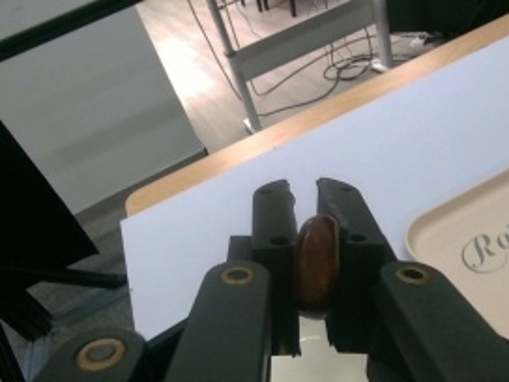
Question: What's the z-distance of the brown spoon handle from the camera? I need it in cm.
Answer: 8.7 centimetres

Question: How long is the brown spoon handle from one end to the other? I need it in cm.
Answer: 2.2 centimetres

